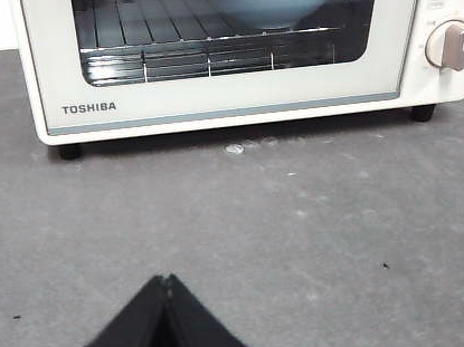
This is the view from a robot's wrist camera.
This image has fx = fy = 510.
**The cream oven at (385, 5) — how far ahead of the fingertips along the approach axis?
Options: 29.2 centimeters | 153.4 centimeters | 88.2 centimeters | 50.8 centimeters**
29.2 centimeters

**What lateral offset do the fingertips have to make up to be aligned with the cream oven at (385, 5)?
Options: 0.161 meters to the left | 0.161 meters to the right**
0.161 meters to the right

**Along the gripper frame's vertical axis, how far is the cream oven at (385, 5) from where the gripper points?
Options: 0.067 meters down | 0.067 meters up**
0.067 meters up

